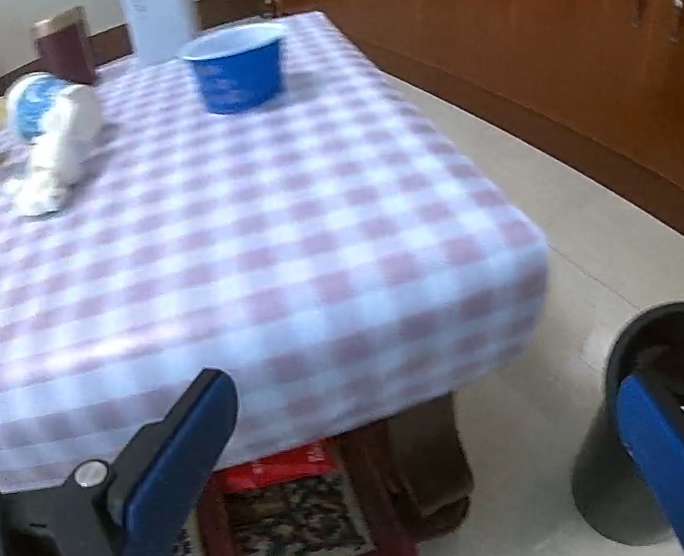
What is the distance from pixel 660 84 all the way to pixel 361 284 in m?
0.860

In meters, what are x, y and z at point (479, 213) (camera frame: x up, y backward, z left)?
(0.031, -0.221, -0.067)

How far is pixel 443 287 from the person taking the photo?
0.200 metres

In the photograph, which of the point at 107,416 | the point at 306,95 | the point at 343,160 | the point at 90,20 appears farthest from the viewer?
the point at 90,20

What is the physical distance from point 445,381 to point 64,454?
208mm

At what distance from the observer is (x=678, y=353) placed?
0.445 metres

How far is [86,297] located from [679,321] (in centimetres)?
53.6

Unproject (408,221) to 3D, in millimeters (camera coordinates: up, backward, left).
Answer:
(27, -223, -32)

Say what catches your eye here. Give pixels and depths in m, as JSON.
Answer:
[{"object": "table", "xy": [281, 218], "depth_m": 0.239}]

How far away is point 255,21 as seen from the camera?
236.5cm

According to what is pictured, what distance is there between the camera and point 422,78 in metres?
1.383

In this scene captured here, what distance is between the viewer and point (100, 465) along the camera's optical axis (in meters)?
0.075

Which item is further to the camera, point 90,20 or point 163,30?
point 90,20

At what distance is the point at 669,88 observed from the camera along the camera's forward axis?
682 millimetres

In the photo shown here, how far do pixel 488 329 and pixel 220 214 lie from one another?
152 mm

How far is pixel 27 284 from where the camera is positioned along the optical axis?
0.231m

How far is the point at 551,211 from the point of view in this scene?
0.918 meters
